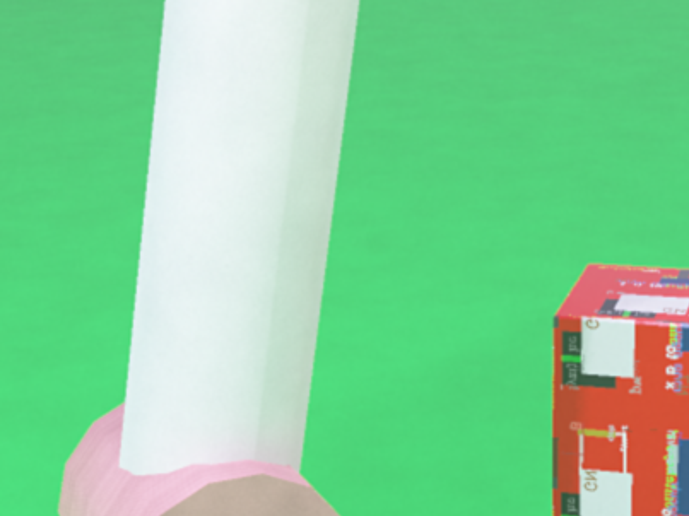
[request] Say whether the surface at x=537, y=253 is located less than 75 centimetres from the camera that shot this.
A. No
B. Yes
[reply] A.
[request] Compute the depth of the surface at x=577, y=508 in camera coordinates.
A. 126.6 centimetres
B. 63.1 centimetres
[reply] B.
[request] Need depth of the surface at x=428, y=501 from the camera.
A. 64.0 centimetres
B. 93.6 centimetres
[reply] B.
